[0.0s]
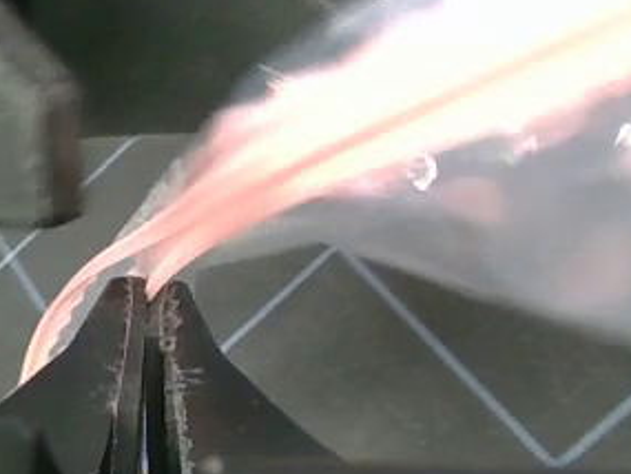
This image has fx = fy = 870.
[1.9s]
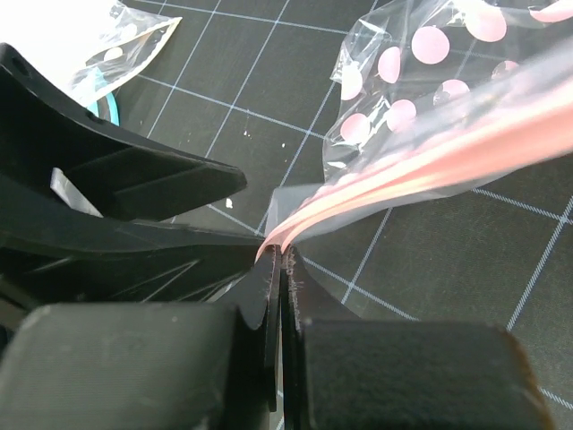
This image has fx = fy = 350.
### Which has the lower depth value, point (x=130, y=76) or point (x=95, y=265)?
Point (x=95, y=265)

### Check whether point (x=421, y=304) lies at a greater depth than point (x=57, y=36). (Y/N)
N

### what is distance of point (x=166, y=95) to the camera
About 0.440 metres

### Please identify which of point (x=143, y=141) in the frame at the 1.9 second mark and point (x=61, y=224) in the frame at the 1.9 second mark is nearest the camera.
Point (x=61, y=224) in the frame at the 1.9 second mark

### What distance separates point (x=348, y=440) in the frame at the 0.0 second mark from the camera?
About 0.301 metres

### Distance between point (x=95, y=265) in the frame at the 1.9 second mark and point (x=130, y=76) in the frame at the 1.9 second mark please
About 0.394 metres

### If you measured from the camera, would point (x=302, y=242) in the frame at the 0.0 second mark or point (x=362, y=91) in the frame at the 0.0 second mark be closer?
Point (x=362, y=91) in the frame at the 0.0 second mark

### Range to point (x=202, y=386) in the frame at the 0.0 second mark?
About 0.096 metres

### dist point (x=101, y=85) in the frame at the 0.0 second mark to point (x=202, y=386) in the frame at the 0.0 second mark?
About 0.073 metres

